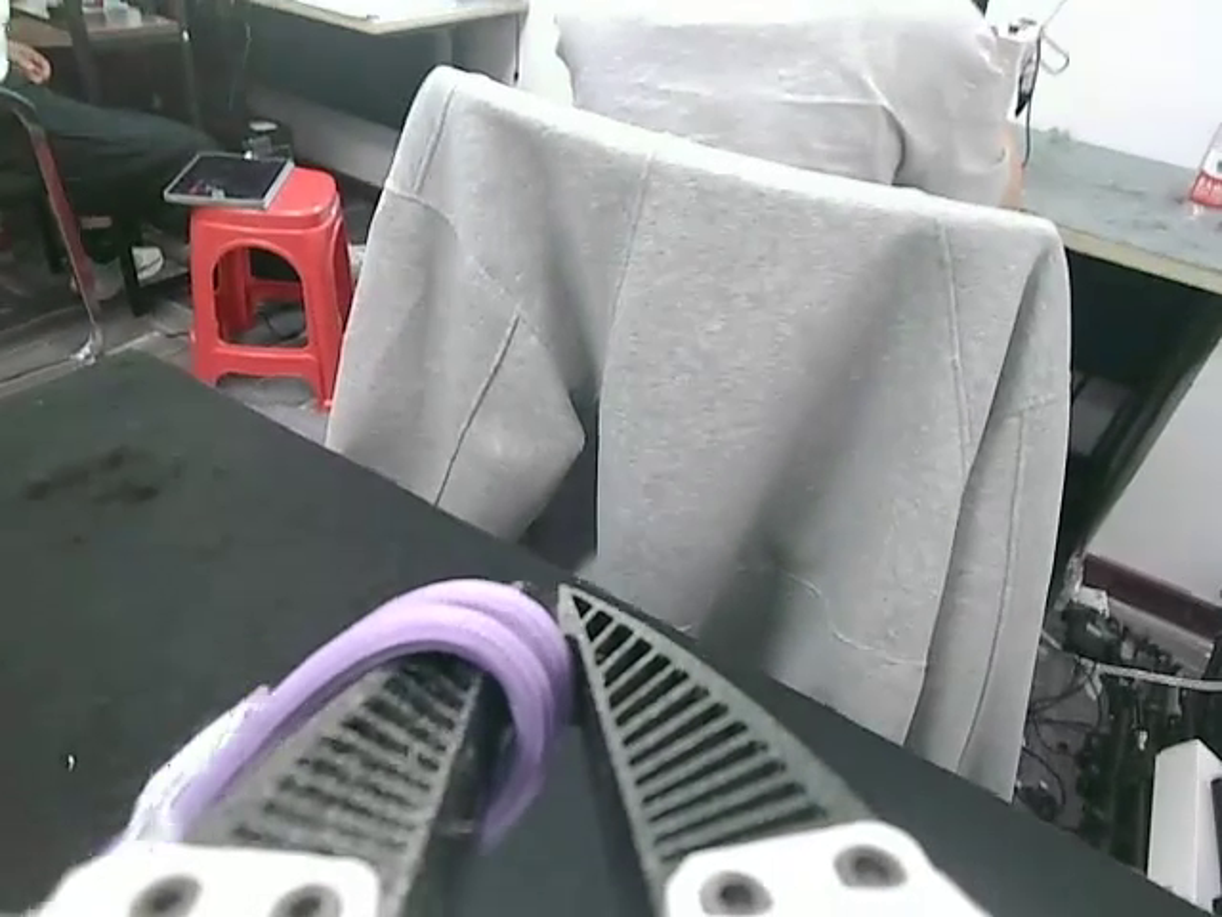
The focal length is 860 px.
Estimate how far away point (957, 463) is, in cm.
55.9
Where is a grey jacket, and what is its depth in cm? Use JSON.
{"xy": [808, 371], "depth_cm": 57.2}
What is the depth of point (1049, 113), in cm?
165.9
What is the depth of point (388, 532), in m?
0.583
